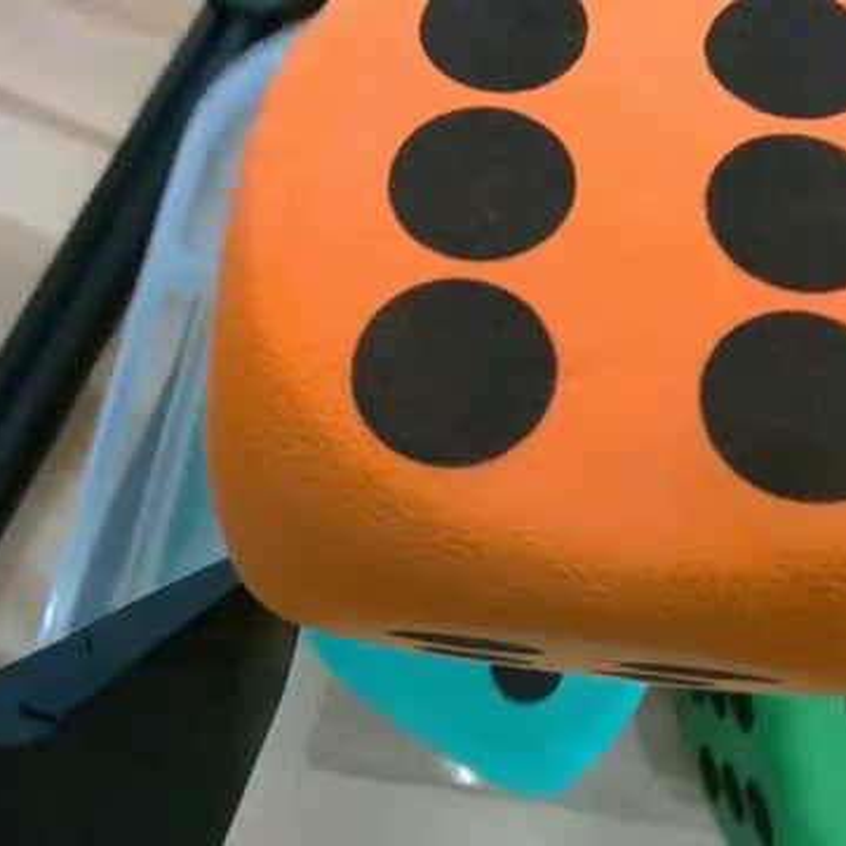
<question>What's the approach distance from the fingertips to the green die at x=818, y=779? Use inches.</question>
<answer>1.8 in ahead.</answer>
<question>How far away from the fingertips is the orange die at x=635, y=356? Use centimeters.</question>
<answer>I estimate 5.3 cm.</answer>
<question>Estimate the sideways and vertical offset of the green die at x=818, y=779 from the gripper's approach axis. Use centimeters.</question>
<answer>Move the gripper 6.3 cm right and 8.6 cm down.</answer>
